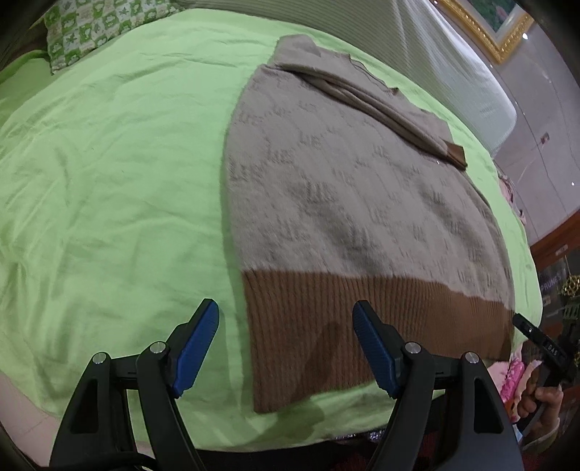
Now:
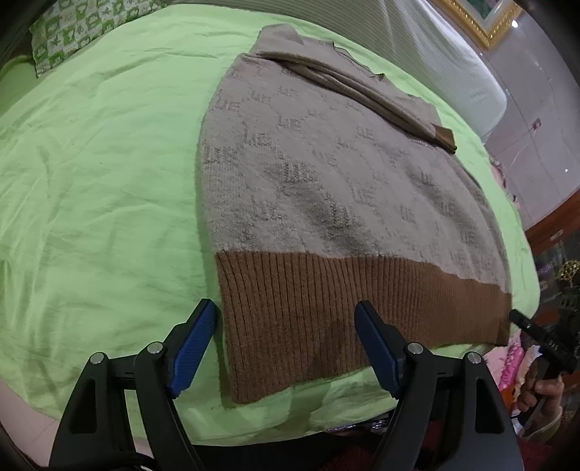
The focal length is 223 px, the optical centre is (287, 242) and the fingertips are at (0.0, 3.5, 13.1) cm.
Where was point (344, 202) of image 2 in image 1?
[362, 223]
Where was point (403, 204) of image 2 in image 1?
[415, 224]
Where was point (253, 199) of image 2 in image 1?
[278, 218]
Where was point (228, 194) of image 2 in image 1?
[255, 213]
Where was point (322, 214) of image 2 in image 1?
[342, 234]
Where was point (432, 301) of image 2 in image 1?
[439, 319]
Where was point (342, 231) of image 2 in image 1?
[359, 251]
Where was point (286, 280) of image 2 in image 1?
[308, 298]
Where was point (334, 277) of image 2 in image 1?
[351, 295]
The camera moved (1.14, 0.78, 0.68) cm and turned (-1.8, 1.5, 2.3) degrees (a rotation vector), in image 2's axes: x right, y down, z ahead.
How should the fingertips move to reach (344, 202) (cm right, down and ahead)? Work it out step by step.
Match in image 1: (362, 223)
Lens distortion: too large to triangulate
Depth ~ 17.0 cm
Right of the camera ~ 4.5 cm
Down from the camera ~ -3.1 cm
Offset = (right, down, depth) - fingertips = (4.5, -3.1, 17.0) - (0.0, 3.5, 13.1) = (4.5, -6.6, 3.9) cm
Between the fingers? no
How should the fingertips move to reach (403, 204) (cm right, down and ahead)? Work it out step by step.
Match in image 1: (415, 224)
Lens distortion: too large to triangulate
Depth ~ 20.8 cm
Right of the camera ~ 12.0 cm
Down from the camera ~ -3.9 cm
Offset = (right, down, depth) - fingertips = (12.0, -3.9, 20.8) - (0.0, 3.5, 13.1) = (12.0, -7.4, 7.7) cm
Between the fingers? no
